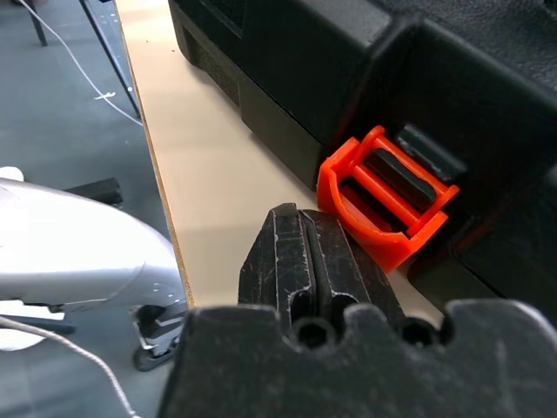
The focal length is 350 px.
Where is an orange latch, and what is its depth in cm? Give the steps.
Pixel: (384, 196)
Opposite edges: (339, 149), (429, 237)
Span in pixels = sqrt((429 - 339)**2 + (237 - 149)**2) = 126 px
Physical span ~ 2.9 cm
Distance = focal length * physical span / span in pixels = 350 * 2.9 / 126 = 8.1 cm
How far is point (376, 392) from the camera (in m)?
0.05
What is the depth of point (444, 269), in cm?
9.2
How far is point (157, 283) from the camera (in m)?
0.40
